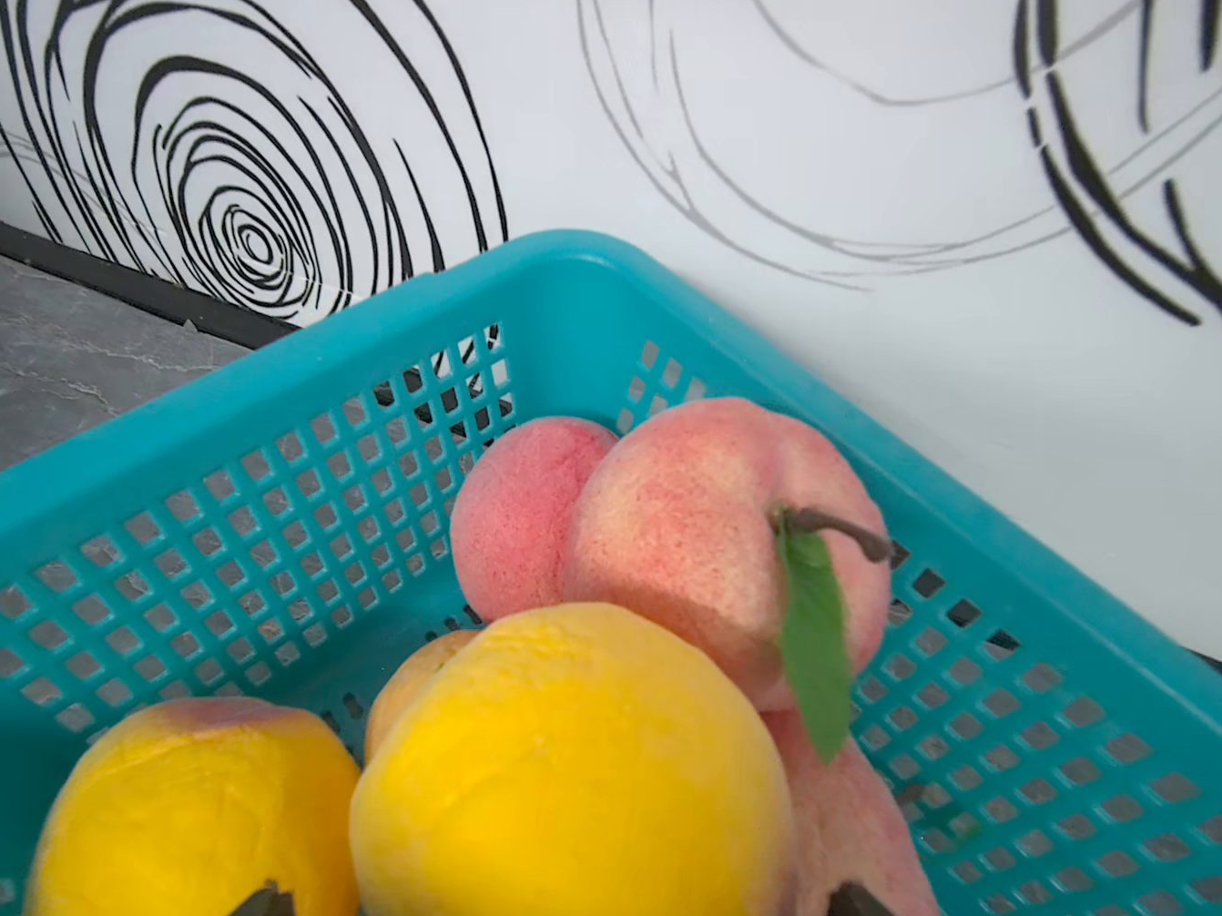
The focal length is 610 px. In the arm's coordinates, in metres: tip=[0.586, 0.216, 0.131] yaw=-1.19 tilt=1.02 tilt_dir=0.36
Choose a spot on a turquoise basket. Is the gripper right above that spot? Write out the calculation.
Turquoise basket: at (178, 579)
Spot straight below the gripper: (563, 853)
Gap right in the picture: about -0.107 m
Gap up in the picture: about 0.066 m
Picture right, in the arm's axes = (cos(yaw), sin(yaw)) = (cos(-1.19), sin(-1.19)) = (0.372, -0.928)
Picture up, in the arm's axes = (-sin(yaw), cos(yaw)) = (0.928, 0.372)
Move = gap right * picture right + gap up * picture up = -0.107 * (0.372, -0.928) + 0.066 * (0.928, 0.372) = (0.021, 0.124) m
Goal = tip + move = (0.586, 0.216) + (0.021, 0.124) = (0.607, 0.340) m
Distance to move = sqrt(0.021^2 + 0.124^2) = 0.126 m
Lined up (within 0.02 m)? 0.126 >= 0.02, so no
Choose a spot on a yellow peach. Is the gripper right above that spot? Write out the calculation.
Yellow peach: at (575, 795)
Spot straight below the gripper: (563, 853)
Gap right in the picture: about 0.001 m
Gap up in the picture: about 0.005 m
Picture right, in the arm's axes = (cos(yaw), sin(yaw)) = (cos(-1.19), sin(-1.19)) = (0.372, -0.928)
Picture up, in the arm's axes = (-sin(yaw), cos(yaw)) = (0.928, 0.372)
Move = gap right * picture right + gap up * picture up = 0.001 * (0.372, -0.928) + 0.005 * (0.928, 0.372) = (0.005, 0.001) m
Goal = tip + move = (0.586, 0.216) + (0.005, 0.001) = (0.591, 0.217) m
Distance to move = sqrt(0.005^2 + 0.001^2) = 0.005 m
Lined up (within 0.02 m)? 0.005 < 0.02, so yes
